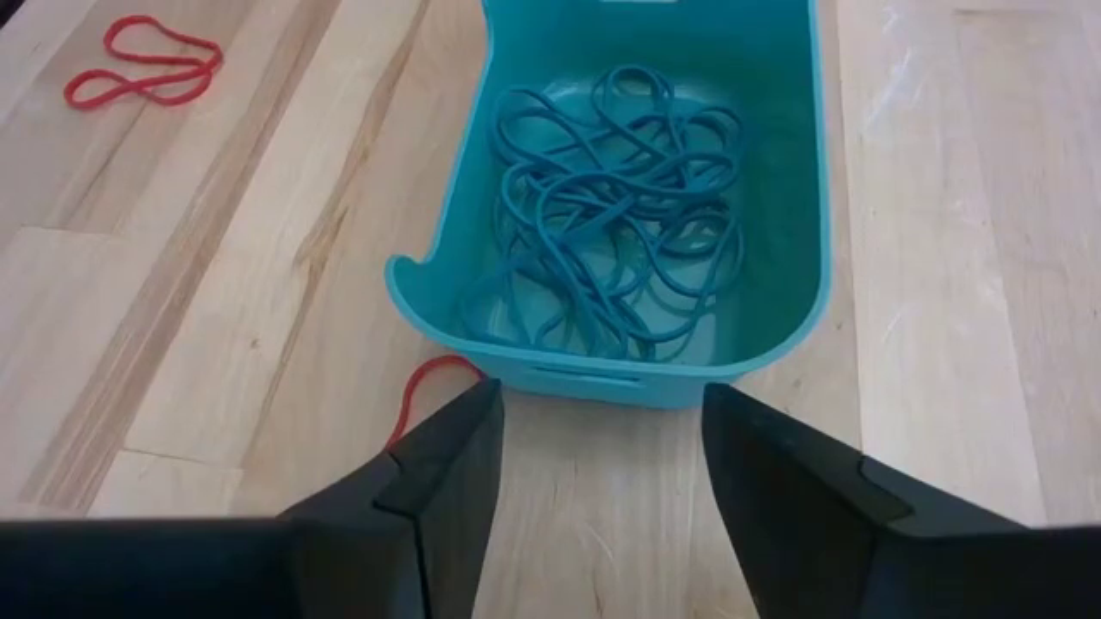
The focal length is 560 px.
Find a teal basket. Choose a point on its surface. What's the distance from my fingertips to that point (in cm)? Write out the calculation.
Where the fingertips would meet: pixel (605, 409), depth ≈ 10.9 cm
Teal basket: pixel (731, 49), depth ≈ 20.0 cm
Forward = object depth − fingertip depth = 20.0 − 10.9 = 9.1 cm
Right of the fingertips ≈ 5.5 cm
Down from the fingertips ≈ -11.5 cm
Distance = √(forward² + right² + down²) = √(9.1² + 5.5² + (-11.5)²) = 15.7 cm
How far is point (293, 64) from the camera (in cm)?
26.0
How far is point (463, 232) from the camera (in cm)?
17.7
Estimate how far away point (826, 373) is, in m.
0.174
